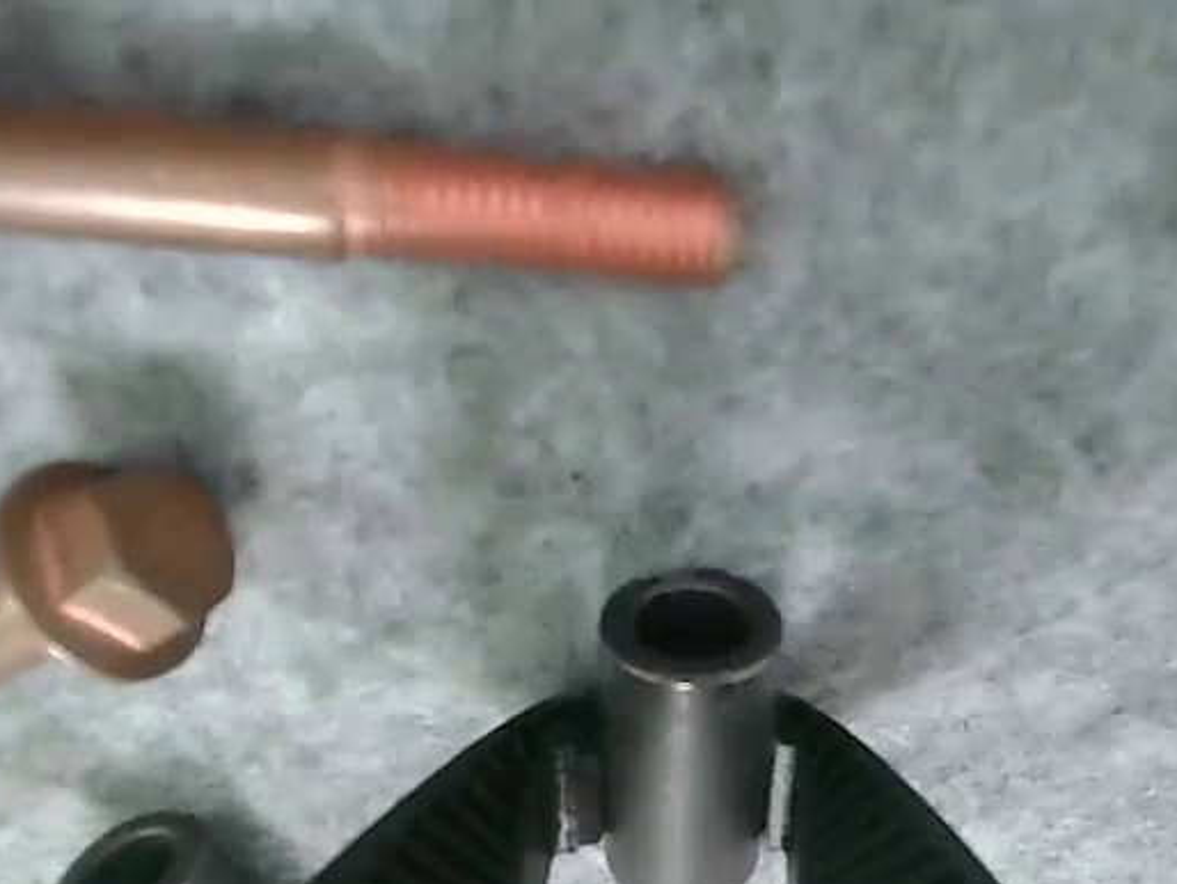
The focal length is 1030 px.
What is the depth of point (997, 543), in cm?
11.0
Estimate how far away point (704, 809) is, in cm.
10.3
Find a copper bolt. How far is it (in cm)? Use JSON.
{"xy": [115, 562], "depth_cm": 8.5}
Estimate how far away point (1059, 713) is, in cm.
12.5
